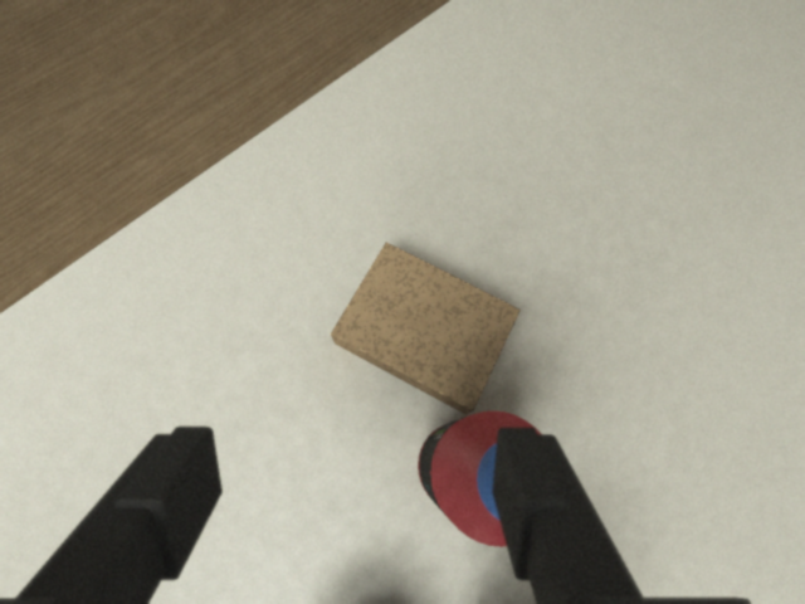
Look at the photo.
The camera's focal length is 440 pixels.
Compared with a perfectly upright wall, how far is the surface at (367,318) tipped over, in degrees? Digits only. 90
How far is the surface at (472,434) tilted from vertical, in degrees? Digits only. 27
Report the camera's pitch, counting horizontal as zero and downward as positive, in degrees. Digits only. 72
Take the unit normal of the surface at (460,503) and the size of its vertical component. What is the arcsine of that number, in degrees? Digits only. 27
